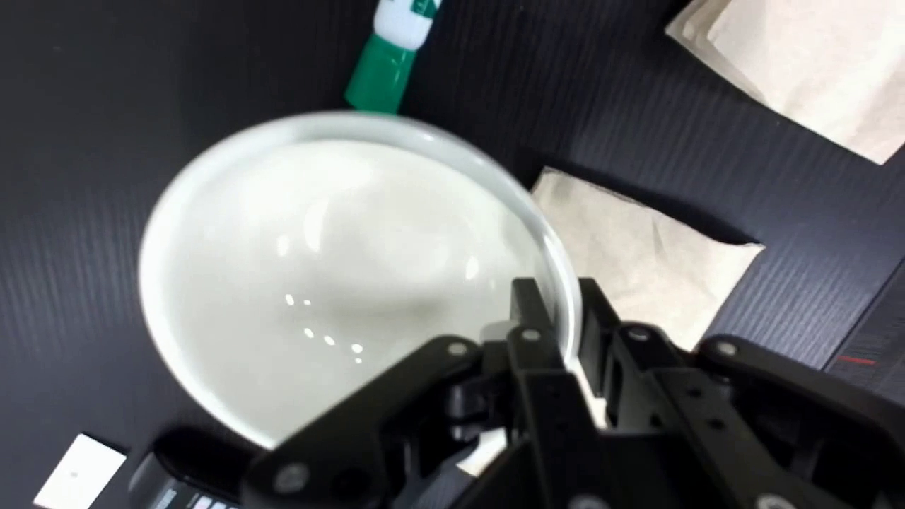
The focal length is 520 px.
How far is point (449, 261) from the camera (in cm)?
19.2
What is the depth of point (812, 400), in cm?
10.1
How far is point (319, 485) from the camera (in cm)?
8.2
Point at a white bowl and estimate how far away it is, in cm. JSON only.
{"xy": [343, 234], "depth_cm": 18.7}
